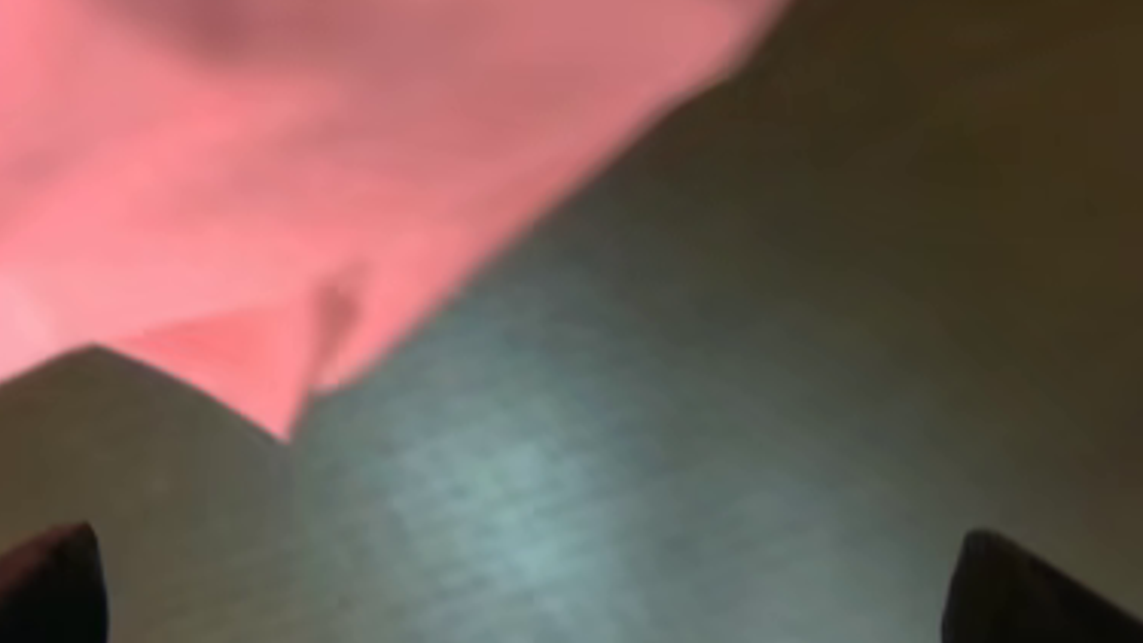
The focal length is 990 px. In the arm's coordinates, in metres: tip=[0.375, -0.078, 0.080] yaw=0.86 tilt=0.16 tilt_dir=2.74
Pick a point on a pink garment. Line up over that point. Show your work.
Pink garment: pixel (117, 19)
Where the gripper would land: (552, 300)
Error right in the image ≈ -0.069 m
Error up in the image ≈ 0.051 m
Image right, in the arm's axes = (cos(yaw), sin(yaw)) = (cos(0.86), sin(0.86)) = (0.652, 0.758)
Image up, in the arm's axes = (-sin(yaw), cos(yaw)) = (-0.758, 0.652)
Move = error right · image right + error up · image up = -0.069 · (0.652, 0.758) + 0.051 · (-0.758, 0.652) = (-0.084, -0.019) m
New position = tip + move = (0.375, -0.078) + (-0.084, -0.019) = (0.291, -0.097) m
Length of the move = √((-0.084)² + (-0.019)²) = 0.086 m
Already lined up (within 0.02 m)? 0.086 ≥ 0.02, so no
